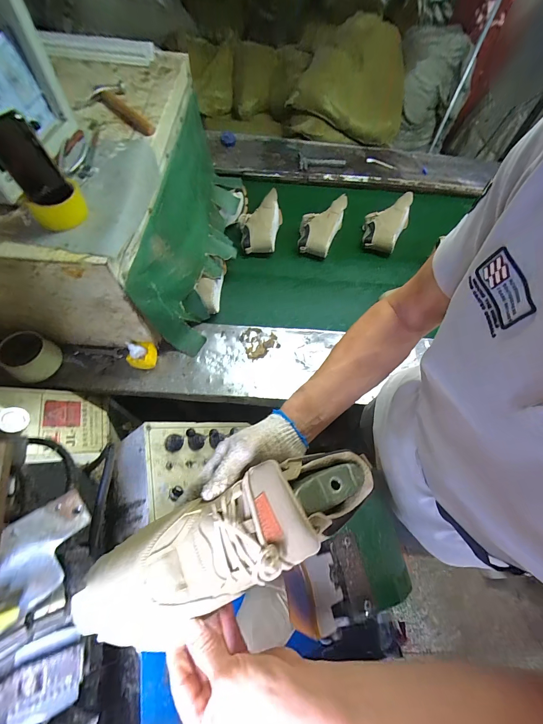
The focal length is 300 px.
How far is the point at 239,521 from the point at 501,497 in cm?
24.5

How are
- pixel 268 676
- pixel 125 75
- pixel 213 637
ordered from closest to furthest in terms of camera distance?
pixel 268 676 → pixel 213 637 → pixel 125 75

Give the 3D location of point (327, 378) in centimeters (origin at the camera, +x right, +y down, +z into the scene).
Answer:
(7.5, 2.3, 40.6)

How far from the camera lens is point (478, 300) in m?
0.27

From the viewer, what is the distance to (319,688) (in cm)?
24.8

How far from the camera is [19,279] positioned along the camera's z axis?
61.0 centimetres

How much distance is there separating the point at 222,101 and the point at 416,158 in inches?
50.12

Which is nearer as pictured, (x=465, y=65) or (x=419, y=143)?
(x=465, y=65)

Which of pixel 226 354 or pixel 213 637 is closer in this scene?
pixel 213 637

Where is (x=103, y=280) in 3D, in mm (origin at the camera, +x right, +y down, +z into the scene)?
(-340, -164, 605)

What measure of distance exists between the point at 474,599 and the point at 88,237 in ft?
5.81

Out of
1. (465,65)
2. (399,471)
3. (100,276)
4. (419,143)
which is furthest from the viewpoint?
(419,143)

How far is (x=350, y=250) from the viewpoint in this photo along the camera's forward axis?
43.99 inches

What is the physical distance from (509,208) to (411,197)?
1083 mm

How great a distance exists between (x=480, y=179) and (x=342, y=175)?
0.58 metres

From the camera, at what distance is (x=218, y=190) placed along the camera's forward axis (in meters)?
1.08

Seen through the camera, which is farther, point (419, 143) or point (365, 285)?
point (419, 143)

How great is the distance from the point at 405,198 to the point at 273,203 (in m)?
0.51

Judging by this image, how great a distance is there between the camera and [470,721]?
247mm

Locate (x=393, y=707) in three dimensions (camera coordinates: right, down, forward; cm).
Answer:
(10.2, 28.9, 25.0)

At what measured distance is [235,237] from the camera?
1113mm

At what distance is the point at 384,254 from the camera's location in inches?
44.29

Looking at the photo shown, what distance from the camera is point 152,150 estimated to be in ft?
2.52
